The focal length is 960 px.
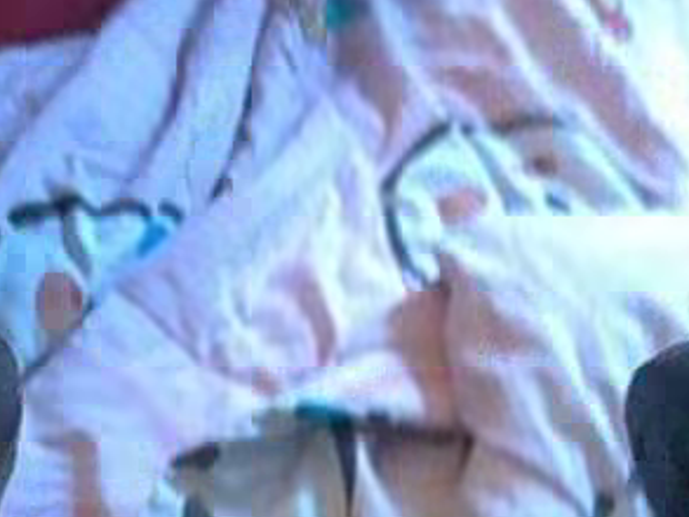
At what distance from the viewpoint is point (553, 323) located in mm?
379

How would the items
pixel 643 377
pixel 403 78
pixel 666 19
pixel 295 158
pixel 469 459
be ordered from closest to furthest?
pixel 643 377 → pixel 469 459 → pixel 295 158 → pixel 403 78 → pixel 666 19

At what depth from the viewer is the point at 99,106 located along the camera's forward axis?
464 millimetres

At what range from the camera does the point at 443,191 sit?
53.7cm

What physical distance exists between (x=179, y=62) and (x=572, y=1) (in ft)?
0.995

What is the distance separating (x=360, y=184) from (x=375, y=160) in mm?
25

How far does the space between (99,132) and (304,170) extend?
0.113 metres

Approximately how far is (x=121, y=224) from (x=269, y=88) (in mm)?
161

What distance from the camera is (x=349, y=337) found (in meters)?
0.420

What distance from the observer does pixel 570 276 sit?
1.303 ft

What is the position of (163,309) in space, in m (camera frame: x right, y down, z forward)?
(-0.083, 0.024, 0.425)

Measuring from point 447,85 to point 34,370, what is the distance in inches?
13.05

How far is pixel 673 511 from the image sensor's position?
0.095 meters

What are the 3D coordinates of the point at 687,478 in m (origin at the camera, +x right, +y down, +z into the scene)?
(0.032, 0.021, 0.091)

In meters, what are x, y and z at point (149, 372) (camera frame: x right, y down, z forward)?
(-0.086, 0.050, 0.406)

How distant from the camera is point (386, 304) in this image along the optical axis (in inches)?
18.33

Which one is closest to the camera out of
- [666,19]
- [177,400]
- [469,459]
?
[469,459]

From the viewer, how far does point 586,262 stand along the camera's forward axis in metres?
0.404

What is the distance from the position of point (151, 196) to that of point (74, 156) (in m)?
0.041

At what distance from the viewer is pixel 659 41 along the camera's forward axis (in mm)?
695

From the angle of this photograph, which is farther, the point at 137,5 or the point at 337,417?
the point at 137,5

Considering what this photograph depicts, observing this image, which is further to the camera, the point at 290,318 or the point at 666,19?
the point at 666,19
